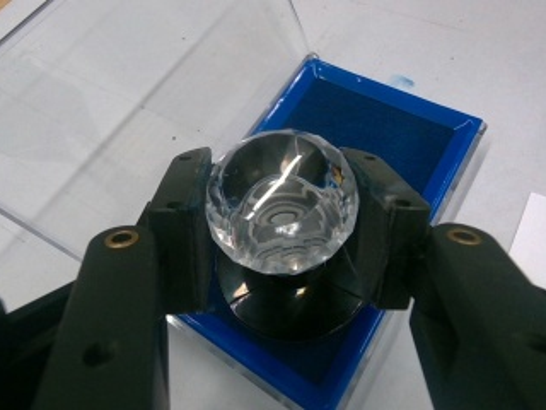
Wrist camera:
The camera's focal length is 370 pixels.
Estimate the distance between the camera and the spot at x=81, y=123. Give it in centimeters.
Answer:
19.8
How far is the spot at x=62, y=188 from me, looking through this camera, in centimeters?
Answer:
18.1
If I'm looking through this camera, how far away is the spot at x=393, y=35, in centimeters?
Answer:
20.5
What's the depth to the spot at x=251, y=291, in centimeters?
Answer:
10.8
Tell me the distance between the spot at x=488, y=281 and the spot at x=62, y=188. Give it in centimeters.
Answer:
18.5
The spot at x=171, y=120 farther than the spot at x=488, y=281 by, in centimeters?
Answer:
12.9
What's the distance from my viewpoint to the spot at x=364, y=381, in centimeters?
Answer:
13.3
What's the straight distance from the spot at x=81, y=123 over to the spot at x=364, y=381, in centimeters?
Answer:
18.7
